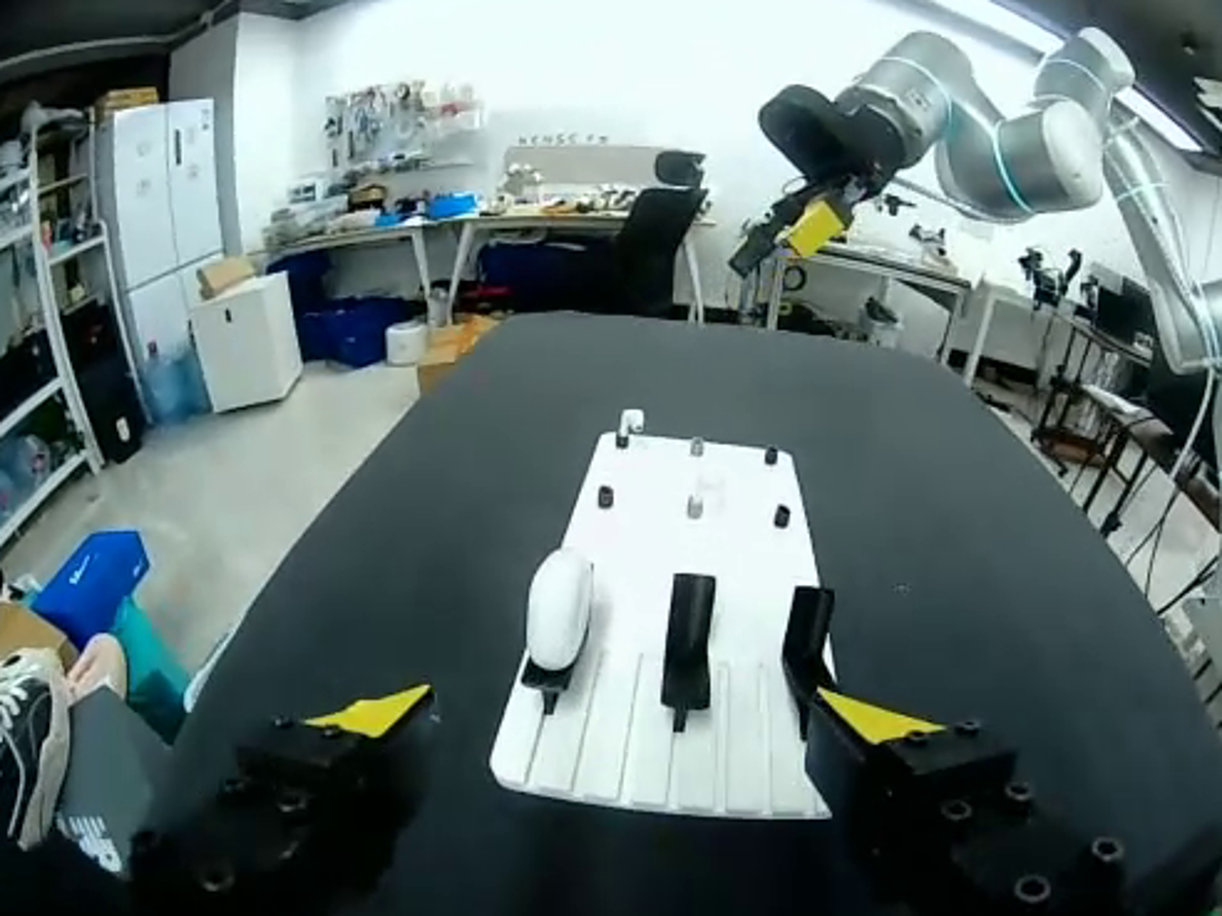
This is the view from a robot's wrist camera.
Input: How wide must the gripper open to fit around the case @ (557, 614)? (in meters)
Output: 0.027 m.
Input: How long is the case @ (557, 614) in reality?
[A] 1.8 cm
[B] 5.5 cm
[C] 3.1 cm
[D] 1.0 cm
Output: B
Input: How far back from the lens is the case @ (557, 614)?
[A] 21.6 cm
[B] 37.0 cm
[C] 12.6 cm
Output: A
